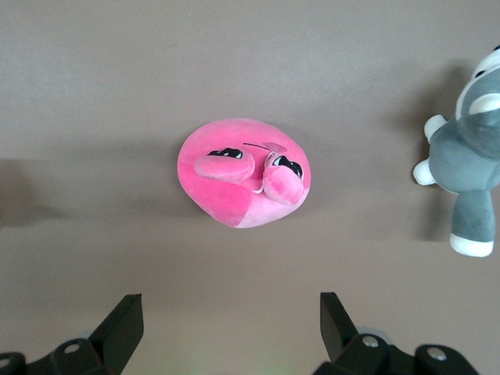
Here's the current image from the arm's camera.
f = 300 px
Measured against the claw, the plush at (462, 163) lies right.
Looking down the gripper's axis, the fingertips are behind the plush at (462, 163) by 10.1 in.
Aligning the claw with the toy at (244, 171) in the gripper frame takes 0.2 in right and 2.4 in up.
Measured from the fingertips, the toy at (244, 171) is 6.3 in away.
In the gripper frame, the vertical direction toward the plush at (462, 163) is up.
